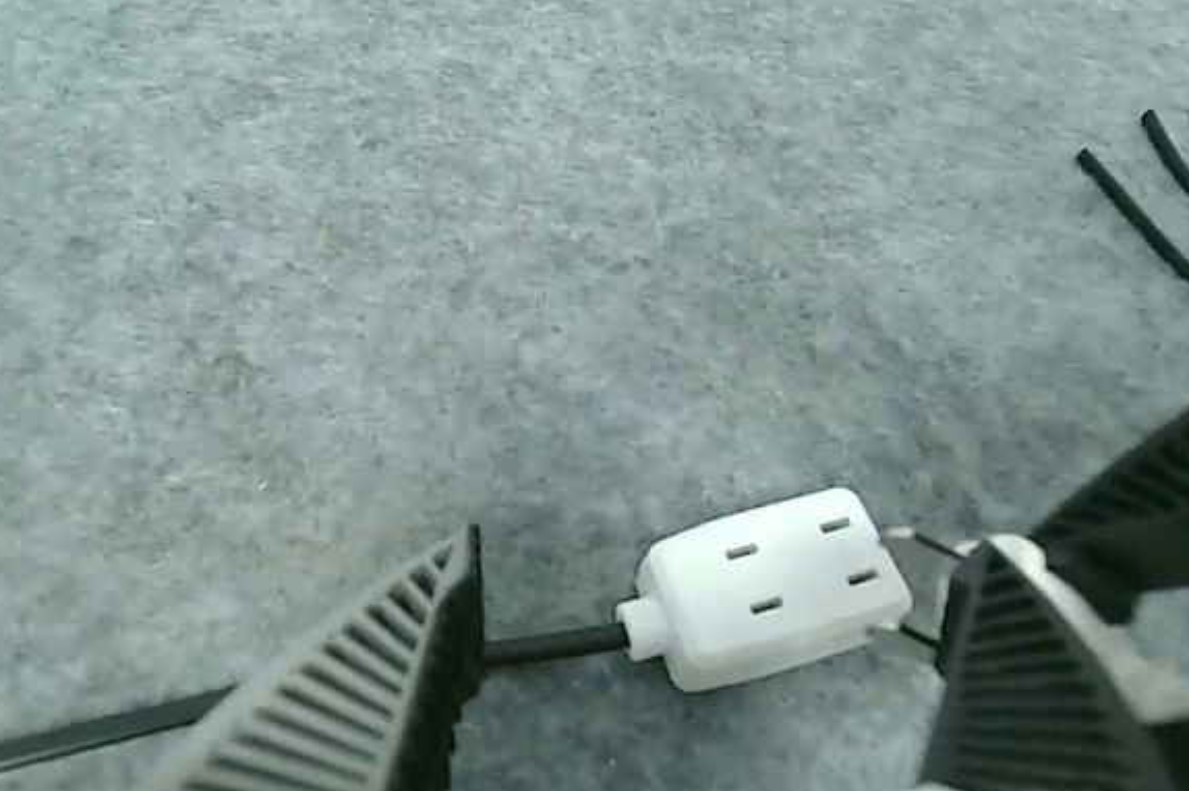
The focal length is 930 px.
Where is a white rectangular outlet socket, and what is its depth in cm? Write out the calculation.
Location: (769, 584)
Edge pixels: (628, 636), (886, 550)
Size in the image = sqrt((886 - 628)**2 + (636 - 550)**2) = 272 px
Actual size ~ 4.7 cm
Depth = focal length * actual size / size in the image = 930 * 4.7 / 272 = 16.1 cm
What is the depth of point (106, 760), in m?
0.146
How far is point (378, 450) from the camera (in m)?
0.177
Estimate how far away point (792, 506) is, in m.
0.165
